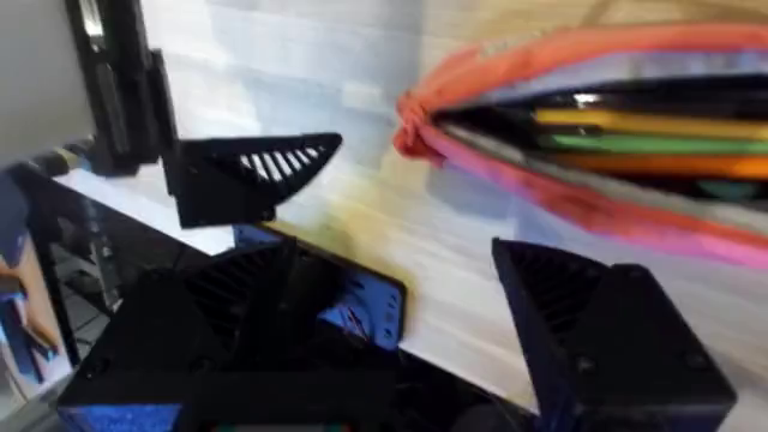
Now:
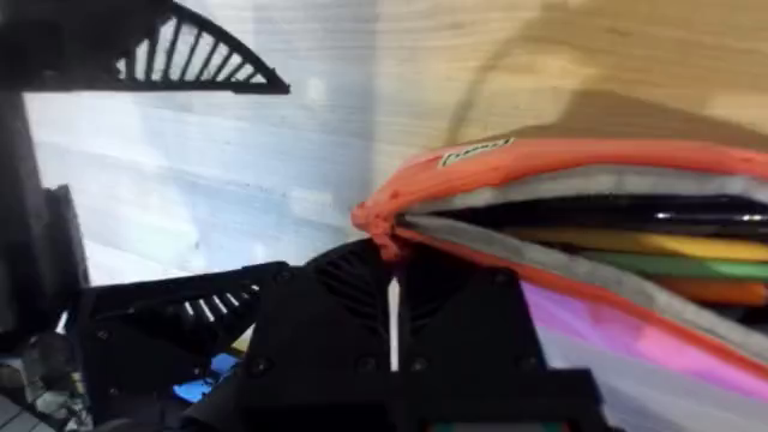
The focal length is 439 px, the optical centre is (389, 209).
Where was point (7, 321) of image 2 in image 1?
[125, 142]
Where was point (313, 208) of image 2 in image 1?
[364, 101]
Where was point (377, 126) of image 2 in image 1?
[427, 19]
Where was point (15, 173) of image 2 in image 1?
[132, 18]
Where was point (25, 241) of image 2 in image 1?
[138, 81]
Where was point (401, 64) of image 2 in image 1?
out of view
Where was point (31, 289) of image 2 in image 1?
[141, 124]
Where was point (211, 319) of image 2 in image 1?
[276, 176]
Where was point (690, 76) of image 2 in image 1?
out of view
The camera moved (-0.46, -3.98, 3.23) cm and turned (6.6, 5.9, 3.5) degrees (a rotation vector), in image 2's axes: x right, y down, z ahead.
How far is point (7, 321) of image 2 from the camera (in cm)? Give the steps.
Match in image 1: (125, 142)
Lens distortion: small
Corrected for the turn = (125, 142) rotated by (-6.6, -5.9, -3.5) degrees = (60, 209)
Disparity in y = 209 - 321 = -112 px
Pixels from centre = 209 - 209 = 0 px
Depth = (focal length * move down - pixels from centre * move ahead) / disparity = (439 * (-3.98) - 0 * 3.23) / (-112) = (-1747.22 - 0) / (-112) = -1747.22 / (-112) = 15.6 cm
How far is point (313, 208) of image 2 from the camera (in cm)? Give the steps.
Match in image 1: (364, 101)
Lens distortion: small
Corrected for the turn = (364, 101) rotated by (-6.6, -5.9, -3.5) degrees = (314, 156)
Disparity in y = 156 - 208 = -52 px
Pixels from centre = 156 - 209 = -53 px
Depth = (focal length * move down - pixels from centre * move ahead) / disparity = (439 * (-3.98) - (-53) * 3.23) / (-52) = (-1747.22 - (-171.19)) / (-52) = -1576.03 / (-52) = 30.3 cm
